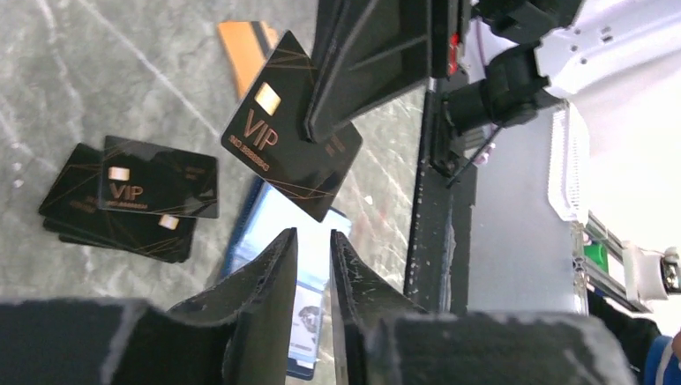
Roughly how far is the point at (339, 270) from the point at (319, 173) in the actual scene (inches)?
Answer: Roughly 3.7 in
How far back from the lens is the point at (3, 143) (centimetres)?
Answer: Roughly 22.4 cm
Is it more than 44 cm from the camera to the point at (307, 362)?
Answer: No
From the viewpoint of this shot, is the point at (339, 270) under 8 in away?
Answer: Yes
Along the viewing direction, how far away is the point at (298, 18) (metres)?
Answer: Roughly 0.408 m
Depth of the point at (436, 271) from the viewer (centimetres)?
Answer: Roughly 48.3 cm
